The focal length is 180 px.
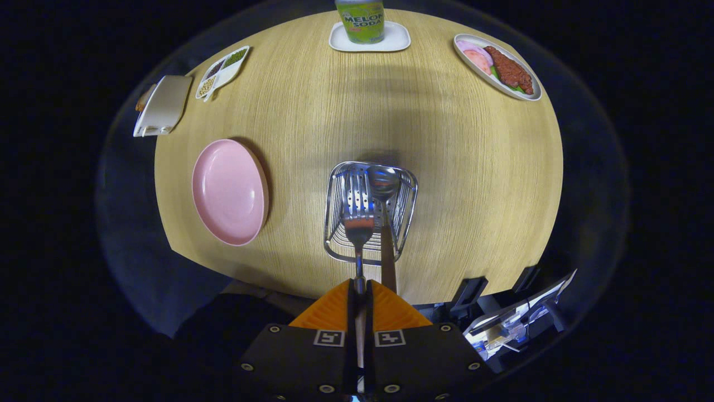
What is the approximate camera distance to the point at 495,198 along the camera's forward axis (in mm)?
236

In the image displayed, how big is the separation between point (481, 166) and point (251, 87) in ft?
1.375

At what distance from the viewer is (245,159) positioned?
249mm

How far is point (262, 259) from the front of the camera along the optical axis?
1.048 feet

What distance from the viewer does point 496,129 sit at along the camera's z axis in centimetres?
19.8

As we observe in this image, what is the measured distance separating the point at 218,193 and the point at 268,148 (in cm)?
15.3

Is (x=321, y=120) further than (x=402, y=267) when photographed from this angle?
No

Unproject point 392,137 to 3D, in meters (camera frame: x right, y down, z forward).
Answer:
(0.043, -0.112, 0.230)

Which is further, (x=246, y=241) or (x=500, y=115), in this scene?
(x=246, y=241)

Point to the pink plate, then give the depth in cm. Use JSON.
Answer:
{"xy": [228, 192], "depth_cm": 27.5}

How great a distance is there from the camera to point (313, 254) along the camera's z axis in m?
0.301

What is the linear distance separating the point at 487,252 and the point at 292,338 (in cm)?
33.5

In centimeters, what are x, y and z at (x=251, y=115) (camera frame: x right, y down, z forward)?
(-18.9, -18.3, 23.4)

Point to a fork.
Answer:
[357, 223]

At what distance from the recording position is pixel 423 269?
289 mm

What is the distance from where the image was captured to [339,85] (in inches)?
8.22

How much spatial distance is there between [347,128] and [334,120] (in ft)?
0.080

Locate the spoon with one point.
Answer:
[385,187]

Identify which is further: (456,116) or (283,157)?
(283,157)

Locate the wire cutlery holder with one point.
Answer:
[334, 195]

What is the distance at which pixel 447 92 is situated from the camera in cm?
19.3
